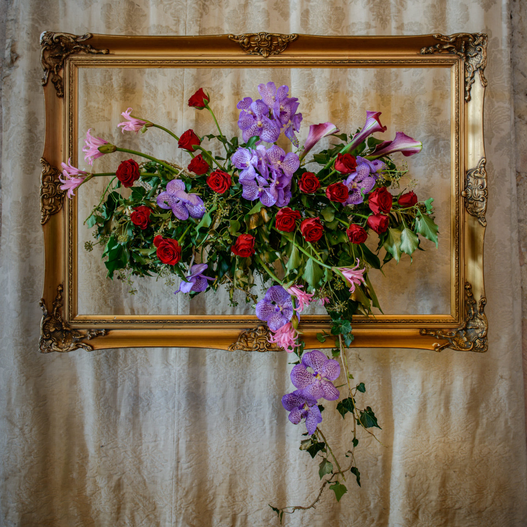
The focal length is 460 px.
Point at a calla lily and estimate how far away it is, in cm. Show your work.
Location: (397, 146)
Endpoints: (366, 156), (421, 142)
Size in the image = √((421 − 366)² + (156 − 142)²) = 57 px
True size ≈ 10.1 cm
Distance from the camera = focal length × true size ÷ size in the image = 460 × 10.1 ÷ 57 = 81.5 cm
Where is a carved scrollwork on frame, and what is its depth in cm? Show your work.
Location: (263, 43)
Endpoints: (229, 39), (295, 39)
Size in the image = 295 − 229 = 66 px
True size ≈ 13.1 cm
Distance from the camera = focal length × true size ÷ size in the image = 460 × 13.1 ÷ 66 = 91.3 cm
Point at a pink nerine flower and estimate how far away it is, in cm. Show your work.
Location: (70, 179)
Endpoints: (70, 157), (70, 198)
Size in the image = 198 − 157 = 41 px
True size ≈ 7.3 cm
Distance from the camera = focal length × true size ÷ size in the image = 460 × 7.3 ÷ 41 = 81.9 cm
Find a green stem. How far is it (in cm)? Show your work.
Location: (147, 157)
Endpoints: (117, 146), (177, 171)
Size in the image = √((177 − 117)² + (171 − 146)²) = 65 px
True size ≈ 11.7 cm
Distance from the camera = focal length × true size ÷ size in the image = 460 × 11.7 ÷ 65 = 82.8 cm
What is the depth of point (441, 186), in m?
0.933
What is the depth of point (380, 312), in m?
0.913
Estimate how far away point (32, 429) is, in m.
0.962
